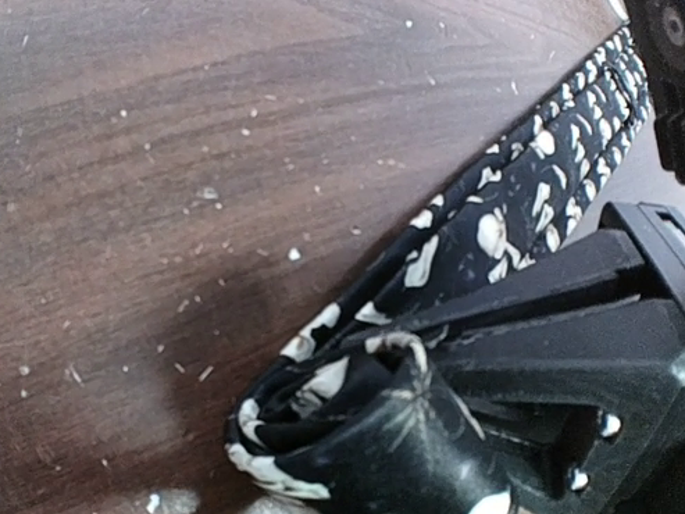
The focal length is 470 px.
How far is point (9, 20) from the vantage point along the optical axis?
87 mm

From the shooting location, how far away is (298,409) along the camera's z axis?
0.302 feet

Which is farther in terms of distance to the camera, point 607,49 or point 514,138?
point 607,49

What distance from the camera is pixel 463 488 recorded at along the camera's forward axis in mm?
78

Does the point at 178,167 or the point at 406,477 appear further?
the point at 178,167

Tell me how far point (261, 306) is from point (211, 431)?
0.110 feet

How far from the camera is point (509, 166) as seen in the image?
0.183 metres

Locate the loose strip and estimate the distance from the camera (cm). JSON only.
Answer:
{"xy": [538, 161], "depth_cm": 19.6}

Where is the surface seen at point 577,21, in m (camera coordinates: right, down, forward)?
(0.169, -0.173, 0.282)

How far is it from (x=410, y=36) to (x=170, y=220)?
0.390 ft

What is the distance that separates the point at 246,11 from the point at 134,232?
0.251 ft

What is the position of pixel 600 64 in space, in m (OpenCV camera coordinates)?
(0.183, -0.140, 0.281)

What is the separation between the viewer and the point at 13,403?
0.078 m

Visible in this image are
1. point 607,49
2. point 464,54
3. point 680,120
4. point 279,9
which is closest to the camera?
point 680,120

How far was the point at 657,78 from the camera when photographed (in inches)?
3.02

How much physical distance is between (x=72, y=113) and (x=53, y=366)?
59 millimetres

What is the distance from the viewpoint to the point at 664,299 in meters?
0.087

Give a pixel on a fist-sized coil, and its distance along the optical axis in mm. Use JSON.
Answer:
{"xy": [331, 425], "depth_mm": 80}

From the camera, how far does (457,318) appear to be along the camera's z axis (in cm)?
10.4
